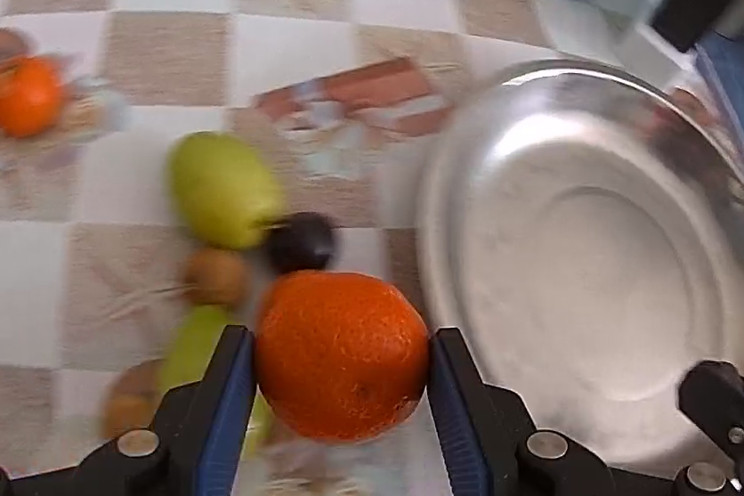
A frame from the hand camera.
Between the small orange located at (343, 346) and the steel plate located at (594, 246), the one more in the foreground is the small orange.
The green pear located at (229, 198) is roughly 3.7 cm across.
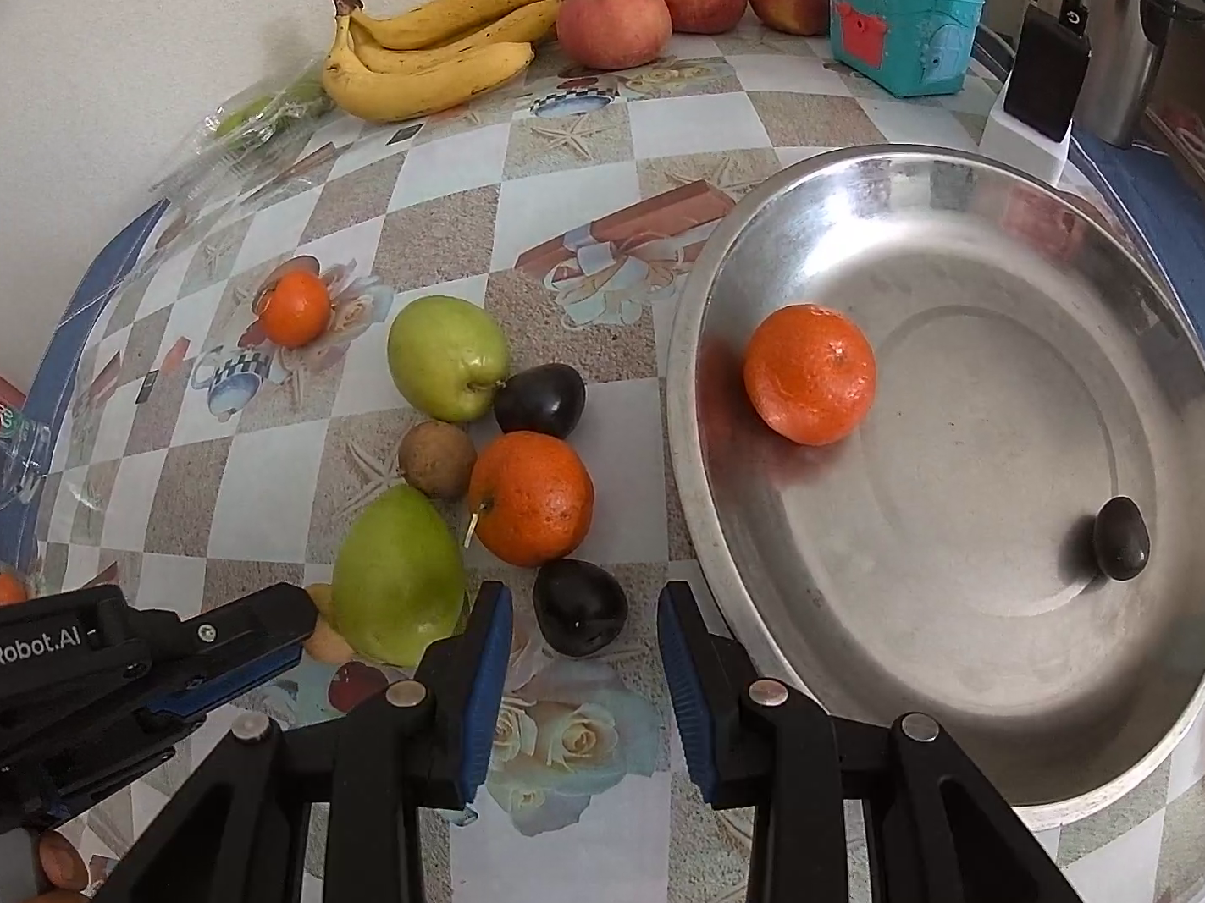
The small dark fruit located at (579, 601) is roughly 2.3 cm across.
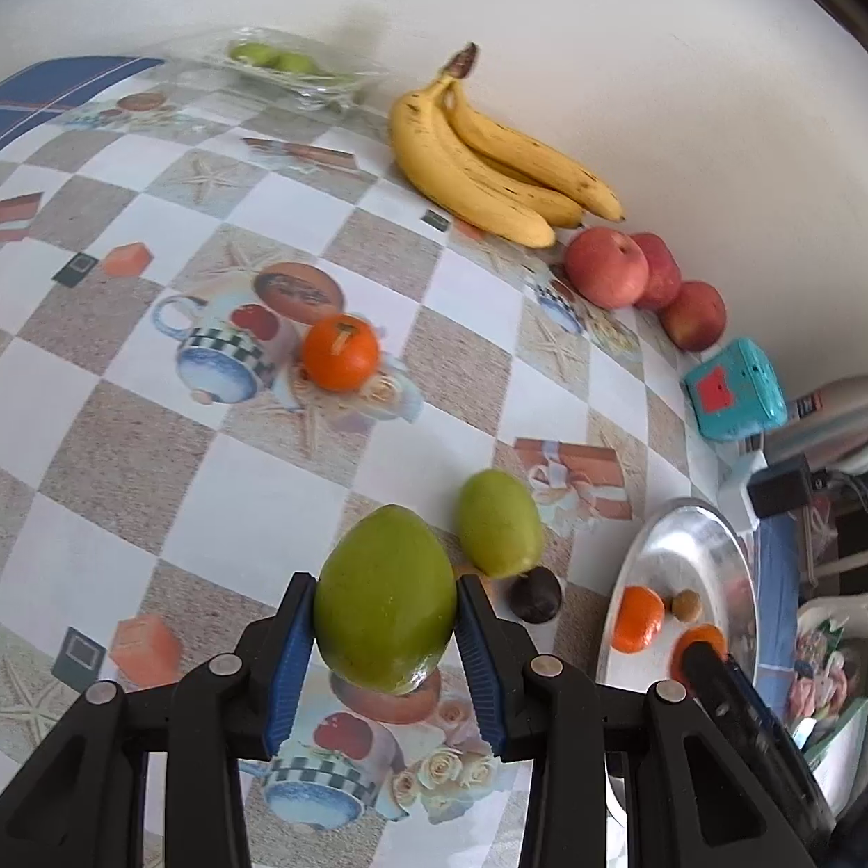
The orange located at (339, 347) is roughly 3.5 cm across.
